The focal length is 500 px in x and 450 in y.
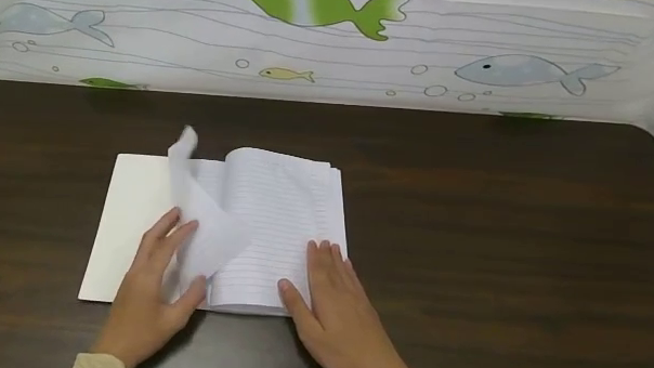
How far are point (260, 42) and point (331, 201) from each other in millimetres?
232

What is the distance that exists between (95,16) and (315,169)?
346 mm

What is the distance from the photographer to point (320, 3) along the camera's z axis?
535 millimetres

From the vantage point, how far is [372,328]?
19.70 inches

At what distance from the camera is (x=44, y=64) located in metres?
0.631

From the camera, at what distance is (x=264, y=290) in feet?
1.725

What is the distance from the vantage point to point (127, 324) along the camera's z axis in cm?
44.9

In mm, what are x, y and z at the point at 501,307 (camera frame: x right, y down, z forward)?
(179, 143, 595)

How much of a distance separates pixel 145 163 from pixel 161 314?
0.748 feet

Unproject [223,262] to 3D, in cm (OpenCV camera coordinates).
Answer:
(-10.9, 9.3, 53.0)

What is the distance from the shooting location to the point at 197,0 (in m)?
0.540

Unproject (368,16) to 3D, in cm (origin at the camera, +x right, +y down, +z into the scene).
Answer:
(4.5, -20.0, 54.5)

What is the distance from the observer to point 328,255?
1.899 ft

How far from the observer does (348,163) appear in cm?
76.8

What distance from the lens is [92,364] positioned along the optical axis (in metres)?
0.431
